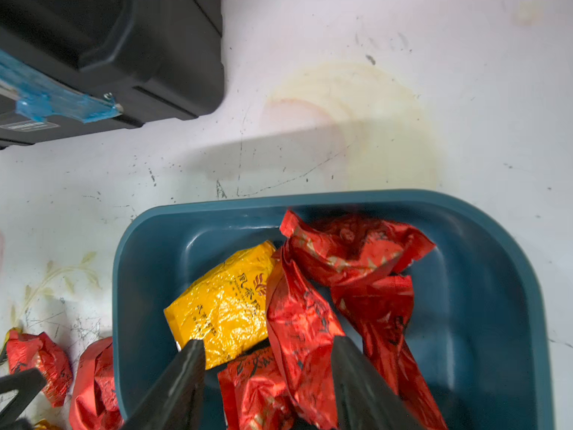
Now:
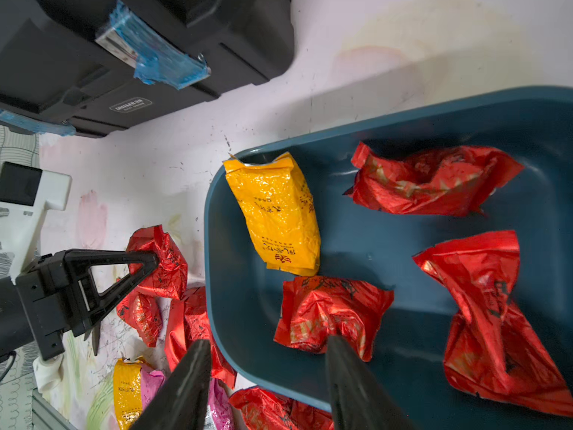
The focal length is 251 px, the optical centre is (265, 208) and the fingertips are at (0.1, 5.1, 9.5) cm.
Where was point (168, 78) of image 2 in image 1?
[67, 113]
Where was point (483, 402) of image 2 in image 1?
out of view
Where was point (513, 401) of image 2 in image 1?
out of view
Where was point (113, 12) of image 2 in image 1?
out of view
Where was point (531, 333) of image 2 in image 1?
[422, 381]
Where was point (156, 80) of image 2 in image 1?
[49, 116]
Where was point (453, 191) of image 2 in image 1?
[379, 268]
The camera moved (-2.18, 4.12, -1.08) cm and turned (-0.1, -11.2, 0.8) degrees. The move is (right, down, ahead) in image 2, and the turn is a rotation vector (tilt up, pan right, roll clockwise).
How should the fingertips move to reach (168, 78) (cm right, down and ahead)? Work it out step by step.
Match in image 1: (67, 113)
Lens distortion: small, but non-square pixels can throw off triangulation
Depth ≈ 21.1 cm
Right of the camera ≈ -8.2 cm
Down from the camera ≈ -10.2 cm
From the fingertips = (right, down, depth) - fingertips = (-8.2, -10.2, 21.1) - (0.1, 5.1, 9.5) = (-8.3, -15.3, 11.6) cm
Between the fingers? no
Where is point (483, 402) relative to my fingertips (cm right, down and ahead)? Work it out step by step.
Match in image 1: out of view, so can't triangulate
Depth ≈ 14.5 cm
Right of the camera ≈ 12.6 cm
Down from the camera ≈ 10.5 cm
From the fingertips = (right, down, depth) - fingertips = (12.6, 10.5, 14.5) - (0.1, 5.1, 9.5) = (12.5, 5.4, 5.0) cm
Between the fingers? no
